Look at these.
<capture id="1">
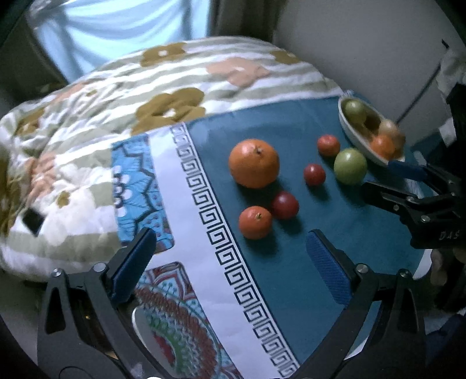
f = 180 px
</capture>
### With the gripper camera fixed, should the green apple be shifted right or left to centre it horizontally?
left

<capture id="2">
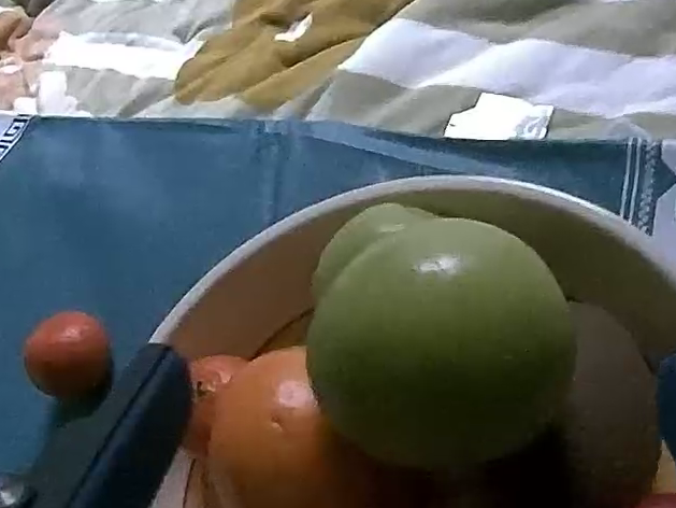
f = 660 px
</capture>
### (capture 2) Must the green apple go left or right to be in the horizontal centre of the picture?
left

